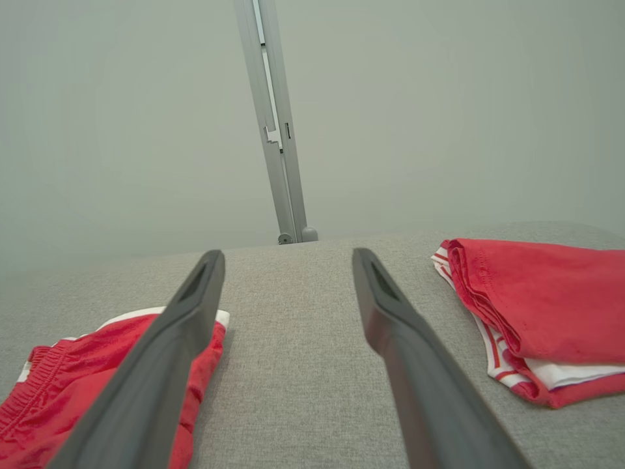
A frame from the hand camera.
(1) Check if the spot at pixel 615,355 is closer to camera than the spot at pixel 200,157. True or false?
Solution: True.
(2) The spot at pixel 6,227 is how far from the camera? Give it in meters. Answer in a sentence.
Solution: The depth is 0.842 m.
(3) From the spot at pixel 200,157, how far is the spot at pixel 604,15? Give it in meters. Tell me briefly.
Solution: Best guess: 0.855 m.
(4) Does the spot at pixel 327,79 lie beyond 0.9 m of the camera? True or false?
Solution: False.
